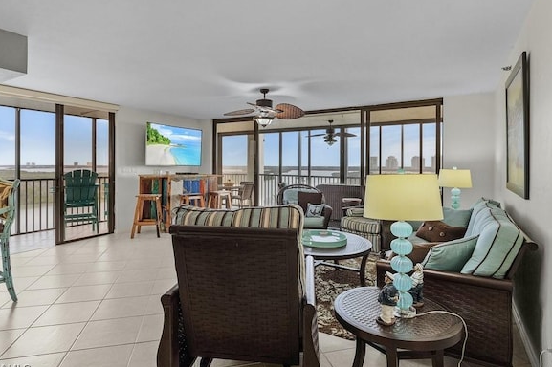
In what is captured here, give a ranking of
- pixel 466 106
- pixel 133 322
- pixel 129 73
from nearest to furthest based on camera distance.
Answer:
pixel 133 322
pixel 129 73
pixel 466 106

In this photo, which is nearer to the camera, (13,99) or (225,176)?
(13,99)

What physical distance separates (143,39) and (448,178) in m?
3.76

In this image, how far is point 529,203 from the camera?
92.3 inches

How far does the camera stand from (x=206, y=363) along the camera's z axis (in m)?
1.98

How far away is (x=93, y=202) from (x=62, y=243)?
0.85m

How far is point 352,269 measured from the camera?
11.7 ft

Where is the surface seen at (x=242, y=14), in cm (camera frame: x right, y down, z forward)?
(-24, -121, 235)

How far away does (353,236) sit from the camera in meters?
3.71

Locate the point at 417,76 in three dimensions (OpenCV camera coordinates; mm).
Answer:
(1698, -1282, 3996)

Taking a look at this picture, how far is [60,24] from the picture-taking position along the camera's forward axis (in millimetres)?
2471

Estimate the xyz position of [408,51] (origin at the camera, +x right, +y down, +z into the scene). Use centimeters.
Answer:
(123, -124, 310)

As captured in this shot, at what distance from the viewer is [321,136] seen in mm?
7704

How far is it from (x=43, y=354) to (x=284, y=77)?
3.42m

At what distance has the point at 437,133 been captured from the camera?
18.3ft

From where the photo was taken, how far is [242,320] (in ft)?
5.34

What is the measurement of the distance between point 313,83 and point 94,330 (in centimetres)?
351

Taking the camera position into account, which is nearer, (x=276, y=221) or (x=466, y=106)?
(x=276, y=221)

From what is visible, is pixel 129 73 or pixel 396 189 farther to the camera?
pixel 129 73

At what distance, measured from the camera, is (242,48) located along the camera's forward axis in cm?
300

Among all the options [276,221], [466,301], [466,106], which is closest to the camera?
[276,221]

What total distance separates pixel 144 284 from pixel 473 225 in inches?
124

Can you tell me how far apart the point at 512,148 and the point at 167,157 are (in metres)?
5.61
